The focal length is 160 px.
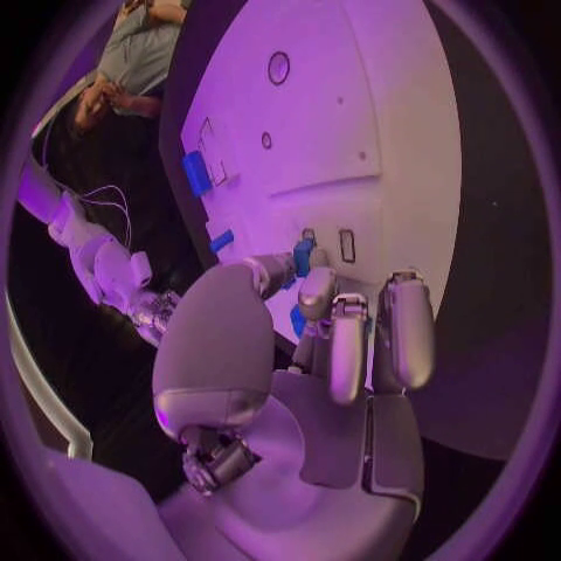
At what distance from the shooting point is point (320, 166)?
100 mm

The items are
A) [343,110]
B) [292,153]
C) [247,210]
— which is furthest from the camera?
[247,210]

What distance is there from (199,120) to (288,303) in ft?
0.876

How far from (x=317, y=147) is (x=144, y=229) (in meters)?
0.689

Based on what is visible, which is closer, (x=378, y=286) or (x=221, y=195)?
(x=378, y=286)

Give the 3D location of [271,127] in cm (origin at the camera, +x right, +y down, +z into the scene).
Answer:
(-1.0, -10.3, 10.9)

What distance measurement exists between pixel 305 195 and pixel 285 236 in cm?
4.6

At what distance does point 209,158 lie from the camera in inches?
6.72

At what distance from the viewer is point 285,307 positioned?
0.256 metres

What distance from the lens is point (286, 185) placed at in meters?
0.128

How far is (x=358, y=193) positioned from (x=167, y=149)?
1.634ft

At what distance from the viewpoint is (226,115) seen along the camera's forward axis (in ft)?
0.444

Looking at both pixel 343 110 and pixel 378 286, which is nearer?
pixel 343 110

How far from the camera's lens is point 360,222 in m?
0.101

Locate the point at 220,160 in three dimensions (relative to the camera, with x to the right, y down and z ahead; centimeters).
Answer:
(-7.3, -11.2, 15.7)

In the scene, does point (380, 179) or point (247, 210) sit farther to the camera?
point (247, 210)

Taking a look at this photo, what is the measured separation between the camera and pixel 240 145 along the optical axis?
0.477ft

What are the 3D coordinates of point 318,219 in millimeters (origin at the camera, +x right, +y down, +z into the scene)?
(29, -41, 126)

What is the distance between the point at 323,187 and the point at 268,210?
71 millimetres

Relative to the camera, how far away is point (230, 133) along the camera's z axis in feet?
0.479

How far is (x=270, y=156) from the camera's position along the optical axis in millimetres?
125

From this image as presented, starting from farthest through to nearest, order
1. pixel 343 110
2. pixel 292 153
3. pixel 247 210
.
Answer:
pixel 247 210 > pixel 292 153 > pixel 343 110

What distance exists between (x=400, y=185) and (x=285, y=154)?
88 mm
